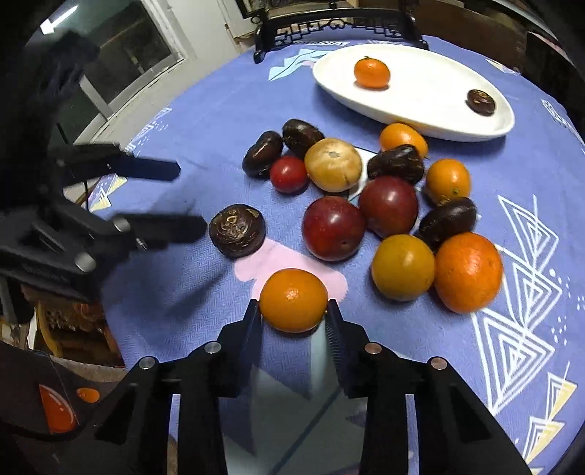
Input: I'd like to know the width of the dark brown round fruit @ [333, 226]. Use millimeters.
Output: 36 millimeters
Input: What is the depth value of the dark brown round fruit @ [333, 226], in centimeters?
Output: 12.1 centimeters
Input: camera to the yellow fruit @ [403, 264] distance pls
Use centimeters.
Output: 10.3 centimeters
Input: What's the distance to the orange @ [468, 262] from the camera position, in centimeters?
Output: 8.9 centimeters
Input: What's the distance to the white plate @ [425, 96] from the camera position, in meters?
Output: 0.189 meters
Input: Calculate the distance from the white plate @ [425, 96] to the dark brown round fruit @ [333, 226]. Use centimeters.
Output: 22.8 centimeters
